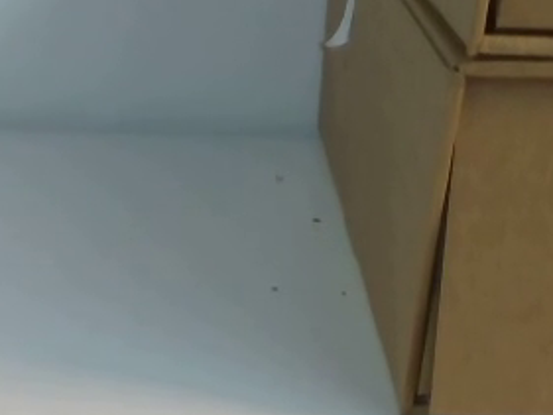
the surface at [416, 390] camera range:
44.8 cm
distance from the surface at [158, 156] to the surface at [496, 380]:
31.4 cm
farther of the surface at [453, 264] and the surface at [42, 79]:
the surface at [42, 79]
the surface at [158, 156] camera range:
69.7 cm
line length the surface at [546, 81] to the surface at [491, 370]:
10.8 cm
